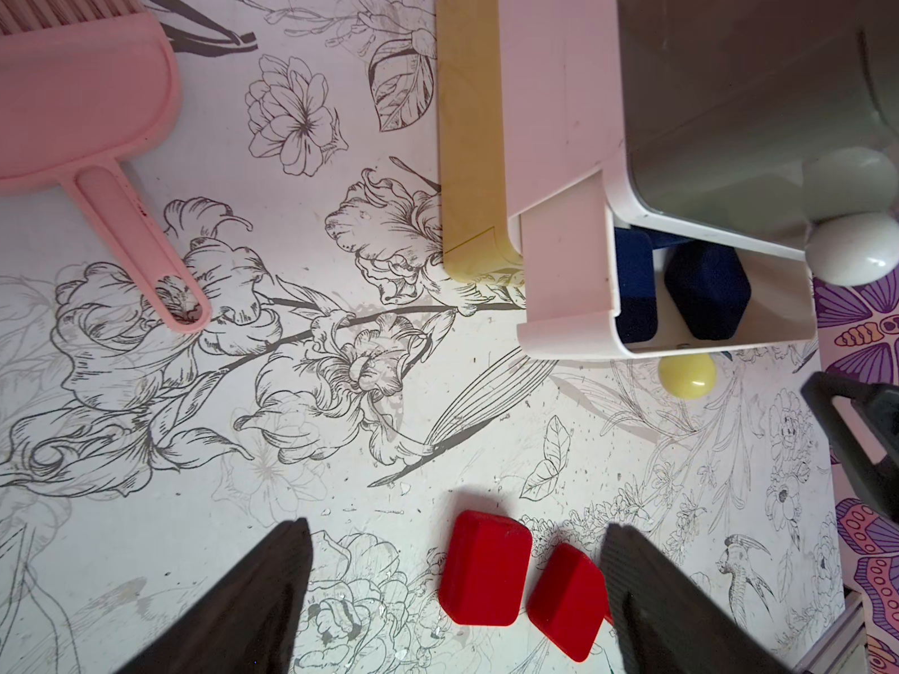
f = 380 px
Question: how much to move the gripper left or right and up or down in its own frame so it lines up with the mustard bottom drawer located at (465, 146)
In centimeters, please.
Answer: 0.3 centimetres to the right and 7.7 centimetres up

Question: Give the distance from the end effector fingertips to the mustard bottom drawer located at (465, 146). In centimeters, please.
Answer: approximately 20.7 centimetres

